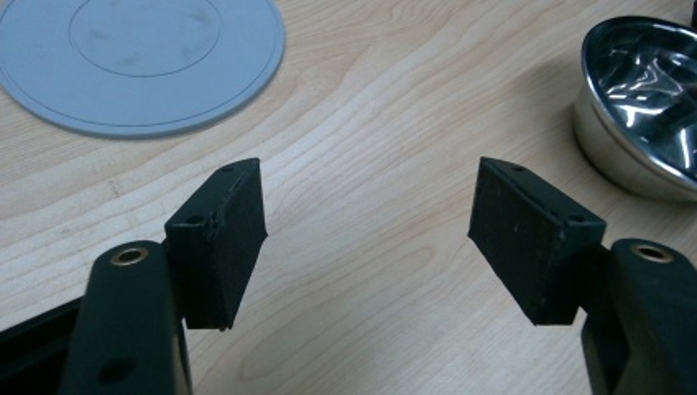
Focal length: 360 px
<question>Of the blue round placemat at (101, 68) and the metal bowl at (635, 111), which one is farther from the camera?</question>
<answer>metal bowl</answer>
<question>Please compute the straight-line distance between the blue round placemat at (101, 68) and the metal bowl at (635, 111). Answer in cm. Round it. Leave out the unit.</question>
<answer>34</answer>
